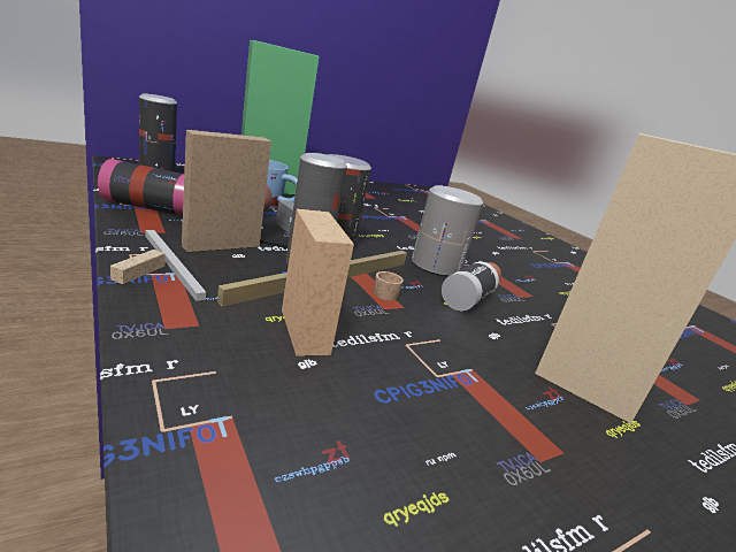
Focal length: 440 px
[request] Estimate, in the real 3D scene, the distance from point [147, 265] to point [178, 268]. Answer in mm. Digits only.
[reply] 29
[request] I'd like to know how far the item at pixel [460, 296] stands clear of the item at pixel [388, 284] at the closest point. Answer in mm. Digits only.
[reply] 49
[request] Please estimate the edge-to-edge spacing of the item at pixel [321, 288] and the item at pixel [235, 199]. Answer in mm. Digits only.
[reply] 154
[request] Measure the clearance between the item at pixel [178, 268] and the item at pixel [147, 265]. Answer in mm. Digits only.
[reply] 4
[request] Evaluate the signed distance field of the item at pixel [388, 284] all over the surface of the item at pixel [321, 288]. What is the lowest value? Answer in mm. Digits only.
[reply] 91
